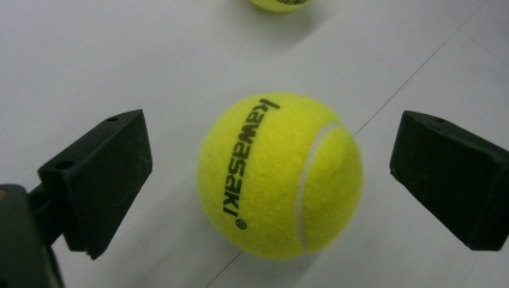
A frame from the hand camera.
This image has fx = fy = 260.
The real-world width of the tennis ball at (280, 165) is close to 0.058 metres.
